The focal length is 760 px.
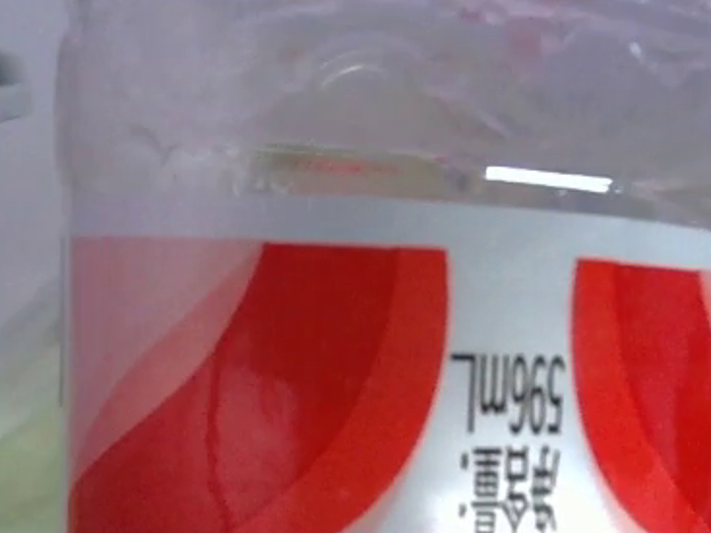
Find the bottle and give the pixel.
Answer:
(403,440)

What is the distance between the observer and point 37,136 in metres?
0.340

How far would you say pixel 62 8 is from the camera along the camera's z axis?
1.257 ft

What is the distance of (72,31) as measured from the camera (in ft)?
1.217

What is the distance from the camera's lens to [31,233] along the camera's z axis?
1.029 feet

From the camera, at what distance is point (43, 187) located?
327 mm

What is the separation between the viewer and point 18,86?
35.2cm
